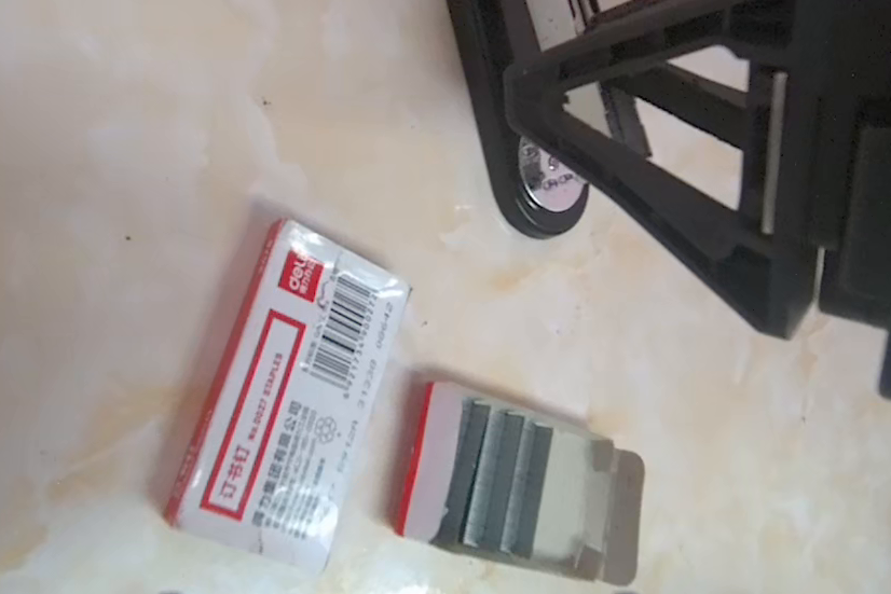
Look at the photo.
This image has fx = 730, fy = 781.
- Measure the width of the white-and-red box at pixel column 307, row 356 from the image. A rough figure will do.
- About 4 centimetres
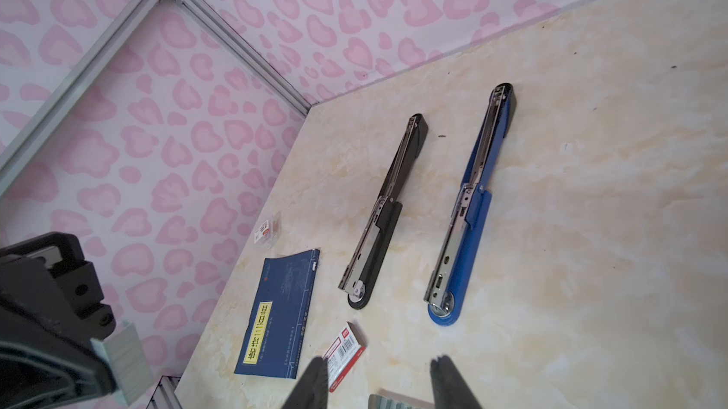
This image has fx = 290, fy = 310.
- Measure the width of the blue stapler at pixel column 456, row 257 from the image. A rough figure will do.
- About 4 centimetres
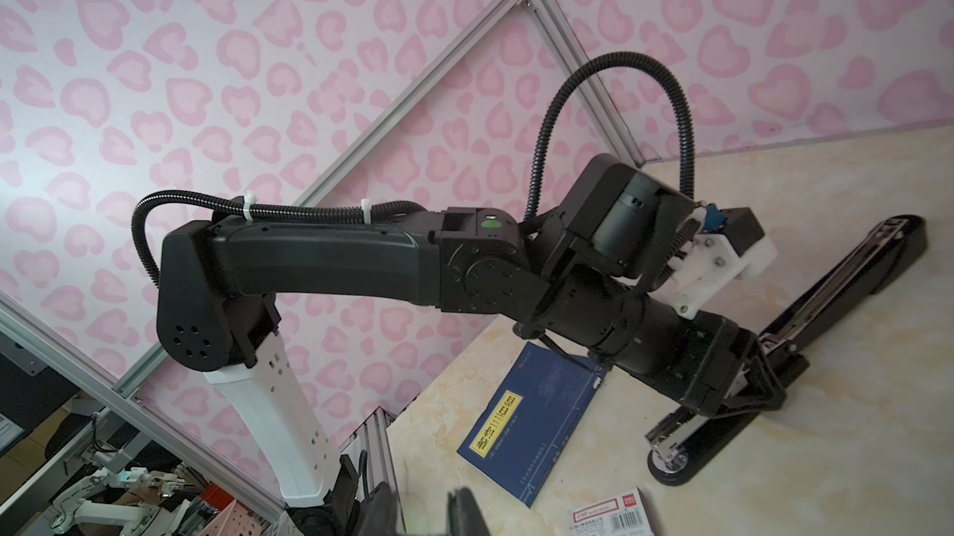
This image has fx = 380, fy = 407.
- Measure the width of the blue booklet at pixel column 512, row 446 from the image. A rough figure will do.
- About 17 centimetres
